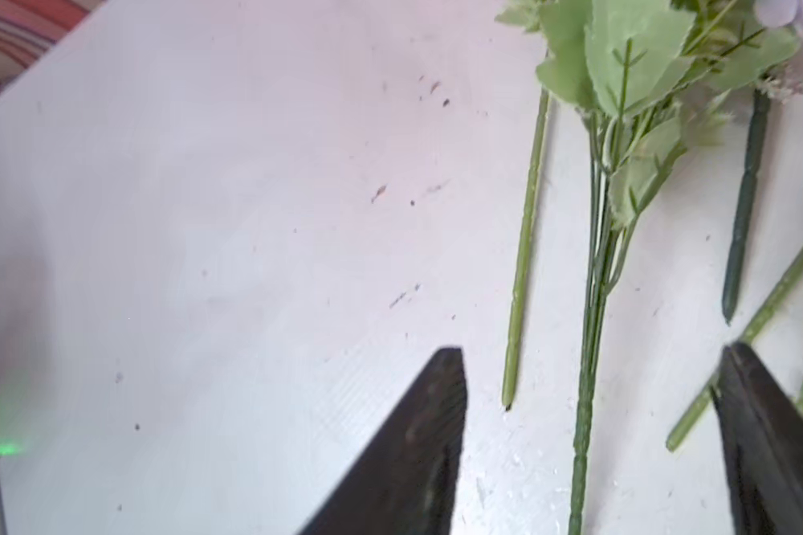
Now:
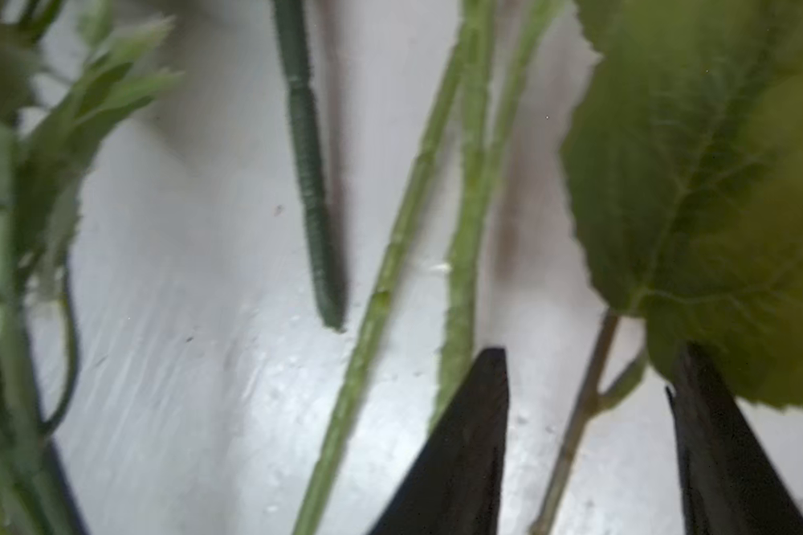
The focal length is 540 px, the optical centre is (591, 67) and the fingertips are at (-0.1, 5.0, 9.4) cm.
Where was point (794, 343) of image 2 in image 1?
out of view
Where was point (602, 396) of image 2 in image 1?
out of view
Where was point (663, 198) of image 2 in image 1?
out of view
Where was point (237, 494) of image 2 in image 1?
[638, 394]
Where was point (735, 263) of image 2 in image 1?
out of view
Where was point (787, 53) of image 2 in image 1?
out of view
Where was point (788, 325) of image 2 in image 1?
out of view
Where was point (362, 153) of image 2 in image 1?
[765, 224]
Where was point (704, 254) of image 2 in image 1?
out of view
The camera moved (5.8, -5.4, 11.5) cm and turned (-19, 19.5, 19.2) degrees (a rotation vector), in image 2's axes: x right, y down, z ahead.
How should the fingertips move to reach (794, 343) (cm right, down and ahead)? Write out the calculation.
In image 1: out of view, so can't triangulate
Depth ~ 8.5 cm
Right of the camera ~ 3.2 cm
Down from the camera ~ 4.1 cm
From the fingertips = (right, down, depth) - fingertips = (3.2, 4.1, 8.5) - (-0.1, 5.0, 9.4) = (3.3, -0.9, -0.9) cm
Would the fingertips close on that exact spot? maybe
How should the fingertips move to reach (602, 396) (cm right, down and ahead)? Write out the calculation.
In image 1: out of view, so can't triangulate
Depth ~ 13.0 cm
Right of the camera ~ 0.3 cm
Down from the camera ~ 7.4 cm
From the fingertips = (right, down, depth) - fingertips = (0.3, 7.4, 13.0) - (-0.1, 5.0, 9.4) = (0.4, 2.4, 3.6) cm
Would the fingertips close on that exact spot? no
